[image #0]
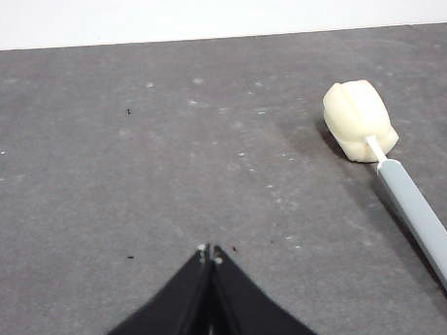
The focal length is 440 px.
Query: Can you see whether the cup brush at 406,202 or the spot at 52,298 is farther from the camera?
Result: Depth comparison of the cup brush at 406,202 and the spot at 52,298: the farther is the cup brush at 406,202.
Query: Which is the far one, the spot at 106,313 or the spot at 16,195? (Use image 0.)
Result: In terms of distance to the camera, between the spot at 106,313 and the spot at 16,195 the larger belongs to the spot at 16,195.
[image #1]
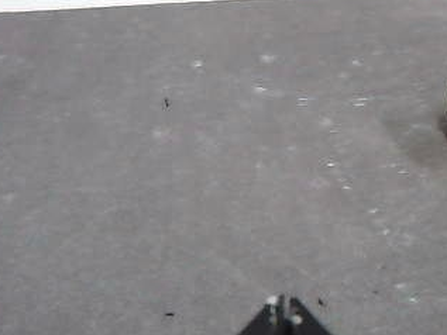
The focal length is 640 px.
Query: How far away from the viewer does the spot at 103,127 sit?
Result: The camera is separated from the spot at 103,127 by 48.6 cm.
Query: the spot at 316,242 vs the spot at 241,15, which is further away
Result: Of the spot at 316,242 and the spot at 241,15, the one farther from the camera is the spot at 241,15.
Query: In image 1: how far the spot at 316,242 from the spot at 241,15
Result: The vector from the spot at 316,242 to the spot at 241,15 has a length of 41.2 cm.
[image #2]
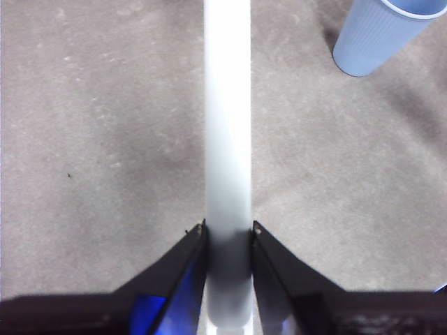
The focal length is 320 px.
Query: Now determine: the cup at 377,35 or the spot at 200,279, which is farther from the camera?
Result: In terms of distance to the camera, between the cup at 377,35 and the spot at 200,279 the larger belongs to the cup at 377,35.
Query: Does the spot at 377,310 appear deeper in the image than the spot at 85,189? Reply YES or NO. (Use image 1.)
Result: NO
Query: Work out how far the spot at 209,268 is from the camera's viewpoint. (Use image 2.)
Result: From the lens, the spot at 209,268 is about 12.0 cm away.
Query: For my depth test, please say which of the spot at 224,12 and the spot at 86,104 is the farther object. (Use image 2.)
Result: Of the spot at 224,12 and the spot at 86,104, the camera is farther from the spot at 86,104.
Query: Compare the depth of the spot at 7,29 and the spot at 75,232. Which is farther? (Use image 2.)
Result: Between the spot at 75,232 and the spot at 7,29, the one that lies farther from the camera is the spot at 7,29.
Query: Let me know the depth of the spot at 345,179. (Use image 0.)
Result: Looking through the camera, the spot at 345,179 is about 38.8 cm away.
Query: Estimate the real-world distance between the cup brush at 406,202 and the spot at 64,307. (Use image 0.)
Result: The estimated distance from the spot at 64,307 to the cup brush at 406,202 is 24.5 cm.
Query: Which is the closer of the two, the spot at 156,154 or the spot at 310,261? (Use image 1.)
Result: Looking at the spot at 156,154 and the spot at 310,261, what sits nearer the lens is the spot at 310,261.
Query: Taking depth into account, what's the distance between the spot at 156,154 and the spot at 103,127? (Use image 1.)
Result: The real-world distance between the spot at 156,154 and the spot at 103,127 is approximately 6.1 cm.
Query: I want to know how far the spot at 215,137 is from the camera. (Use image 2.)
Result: By my estimate, the spot at 215,137 is 11.7 cm from the camera.
